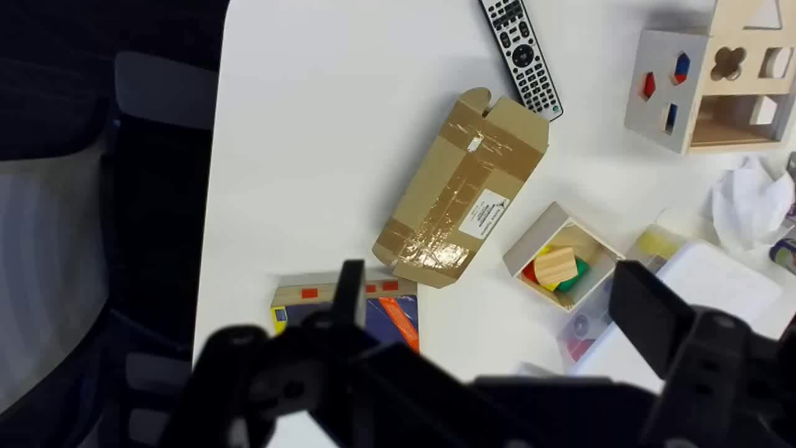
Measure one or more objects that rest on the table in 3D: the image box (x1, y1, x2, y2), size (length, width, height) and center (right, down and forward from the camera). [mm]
- brown cardboard box: [373, 88, 548, 287]; [299, 149, 69]; [89, -49, 687] mm

